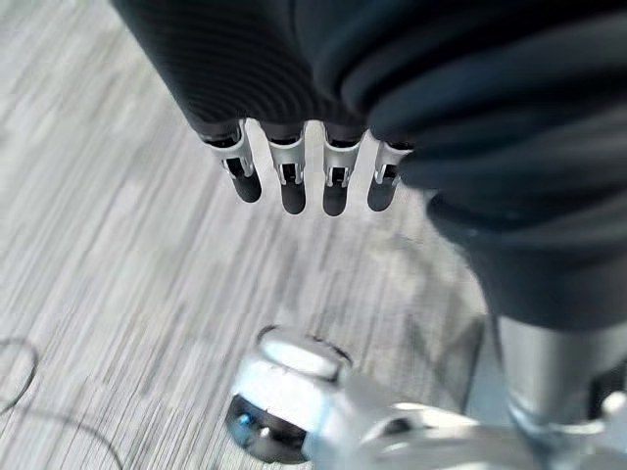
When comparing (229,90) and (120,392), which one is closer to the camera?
(229,90)

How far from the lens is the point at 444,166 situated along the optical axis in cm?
6.1

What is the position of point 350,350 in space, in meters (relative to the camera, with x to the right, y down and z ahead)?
(0.052, 0.173, 0.539)

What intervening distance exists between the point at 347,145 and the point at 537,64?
0.11 meters

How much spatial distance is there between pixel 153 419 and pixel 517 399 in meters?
0.53

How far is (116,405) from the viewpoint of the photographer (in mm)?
470

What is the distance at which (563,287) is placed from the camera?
0.06 m

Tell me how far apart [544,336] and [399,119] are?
0.201 feet

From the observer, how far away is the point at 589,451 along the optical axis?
130 millimetres

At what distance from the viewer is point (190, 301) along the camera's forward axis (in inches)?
20.25

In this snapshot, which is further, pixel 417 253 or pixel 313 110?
pixel 417 253

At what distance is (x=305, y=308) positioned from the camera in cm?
54.1

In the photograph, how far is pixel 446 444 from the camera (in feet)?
0.56

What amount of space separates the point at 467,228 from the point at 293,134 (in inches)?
3.69

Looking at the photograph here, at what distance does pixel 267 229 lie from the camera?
55.8 cm

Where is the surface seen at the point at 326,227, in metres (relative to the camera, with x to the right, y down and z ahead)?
(0.011, -0.047, 0.577)

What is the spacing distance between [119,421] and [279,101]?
0.57m

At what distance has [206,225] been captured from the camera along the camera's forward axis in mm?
544

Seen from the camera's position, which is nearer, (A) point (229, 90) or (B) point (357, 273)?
(A) point (229, 90)

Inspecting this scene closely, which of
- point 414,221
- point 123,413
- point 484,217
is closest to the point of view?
point 484,217

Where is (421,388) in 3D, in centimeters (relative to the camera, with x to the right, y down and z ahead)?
(18.0, 24.3, 54.8)

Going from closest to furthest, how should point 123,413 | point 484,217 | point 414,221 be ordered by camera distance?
point 484,217 → point 123,413 → point 414,221

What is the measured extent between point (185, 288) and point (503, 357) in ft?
1.68
